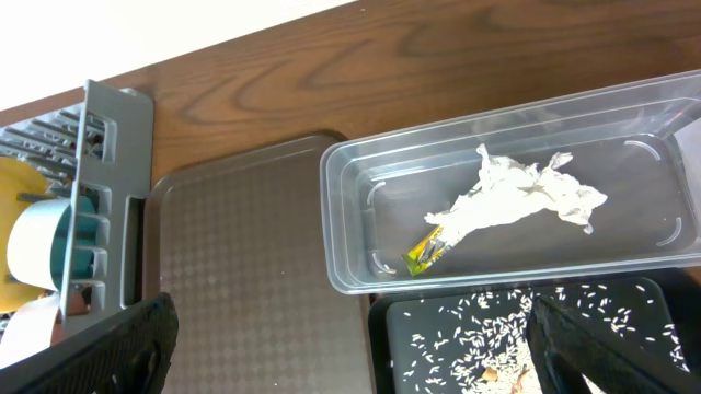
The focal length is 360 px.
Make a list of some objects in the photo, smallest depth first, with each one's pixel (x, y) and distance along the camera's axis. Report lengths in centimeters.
- crumpled white tissue: [507, 190], 31.3 cm
- clear plastic bin: [639, 143], 33.3 cm
- yellow green wrapper: [415, 259], 34.4 cm
- black speckled tray: [414, 345], 35.8 cm
- white cup: [30, 332], 37.5 cm
- white cup: [36, 244], 38.5 cm
- brown plastic tray: [236, 242], 44.9 cm
- gray dish rack: [94, 153], 45.6 cm

